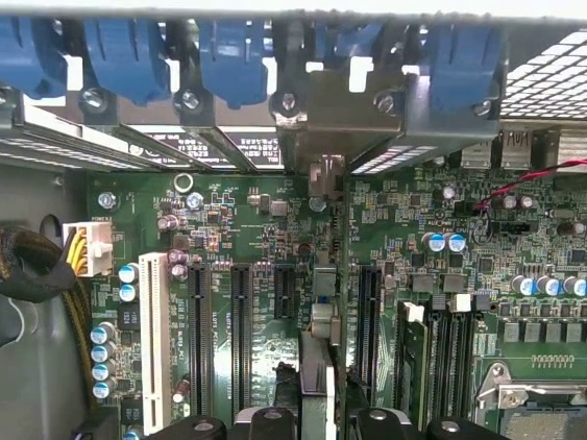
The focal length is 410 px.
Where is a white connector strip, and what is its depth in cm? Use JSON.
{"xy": [153, 344], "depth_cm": 19.4}
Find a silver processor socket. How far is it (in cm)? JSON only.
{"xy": [549, 417], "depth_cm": 20.7}
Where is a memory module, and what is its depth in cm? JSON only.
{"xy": [411, 360], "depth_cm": 18.8}
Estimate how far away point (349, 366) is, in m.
0.20
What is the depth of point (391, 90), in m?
0.09
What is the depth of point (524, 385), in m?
0.21
